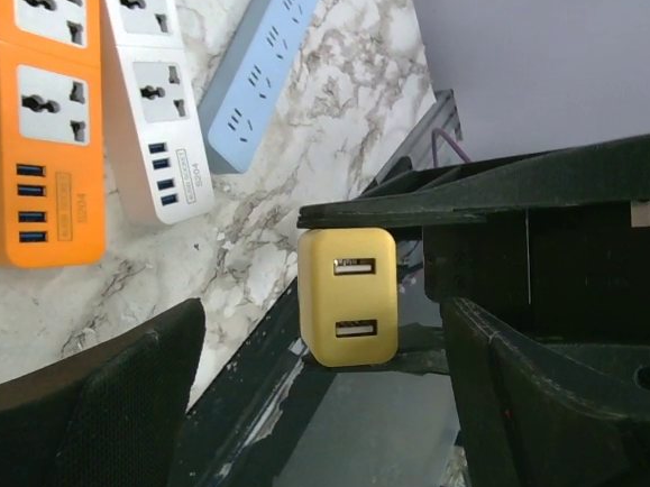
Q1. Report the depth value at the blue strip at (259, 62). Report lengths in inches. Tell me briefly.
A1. I'd estimate 14.6 inches.

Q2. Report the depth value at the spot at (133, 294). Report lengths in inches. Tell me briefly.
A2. I'd estimate 12.4 inches.

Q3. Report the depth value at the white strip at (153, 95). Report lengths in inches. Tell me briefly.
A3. I'd estimate 11.5 inches.

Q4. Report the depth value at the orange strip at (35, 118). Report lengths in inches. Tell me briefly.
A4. I'd estimate 9.2 inches.

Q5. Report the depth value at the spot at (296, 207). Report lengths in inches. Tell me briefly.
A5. I'd estimate 18.0 inches.

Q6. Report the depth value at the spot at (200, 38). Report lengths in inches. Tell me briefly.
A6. I'd estimate 14.1 inches.

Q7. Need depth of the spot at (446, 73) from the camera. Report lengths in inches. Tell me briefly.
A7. Depth: 30.3 inches.

